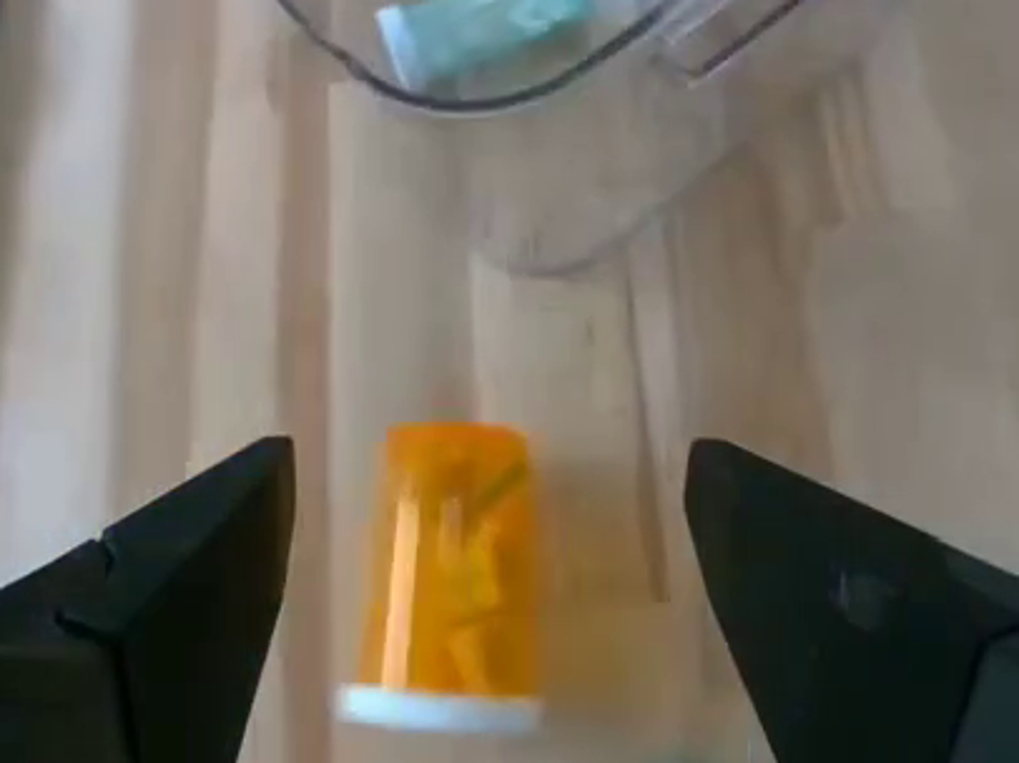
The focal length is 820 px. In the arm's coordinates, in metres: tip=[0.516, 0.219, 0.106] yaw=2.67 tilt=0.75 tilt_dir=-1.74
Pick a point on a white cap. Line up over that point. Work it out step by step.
White cap: pixel (468, 716)
Where the gripper would land: (585, 554)
Offset right in the picture ~ -0.024 m
Offset up in the picture ~ -0.036 m
Picture right, in the arm's axes = (cos(yaw), sin(yaw)) = (cos(2.67), sin(2.67)) = (-0.891, 0.454)
Picture up, in the arm's axes = (-sin(yaw), cos(yaw)) = (-0.454, -0.891)
Move = offset right * picture right + offset up * picture up = -0.024 * (-0.891, 0.454) + (-0.036) * (-0.454, -0.891) = (0.038, 0.021) m
Target = tip + move = (0.516, 0.219) + (0.038, 0.021) = (0.554, 0.240) m
Length of the move = sqrt(0.038**2 + 0.021**2) = 0.043 m
Lined up to begin with (within 0.02 m)? 0.043 >= 0.02, so no
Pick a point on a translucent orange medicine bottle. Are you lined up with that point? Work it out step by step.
Translucent orange medicine bottle: pixel (468, 560)
Where the gripper would land: (585, 554)
Offset right in the picture ~ -0.024 m
Offset up in the picture ~ -0.004 m
Picture right, in the arm's axes = (cos(yaw), sin(yaw)) = (cos(2.67), sin(2.67)) = (-0.891, 0.454)
Picture up, in the arm's axes = (-sin(yaw), cos(yaw)) = (-0.454, -0.891)
Move = offset right * picture right + offset up * picture up = -0.024 * (-0.891, 0.454) + (-0.004) * (-0.454, -0.891) = (0.023, -0.007) m
Target = tip + move = (0.516, 0.219) + (0.023, -0.007) = (0.539, 0.212) m
Length of the move = sqrt(0.023**2 + (-0.007)**2) = 0.024 m
Lined up (within 0.02 m)? 0.024 >= 0.02, so no
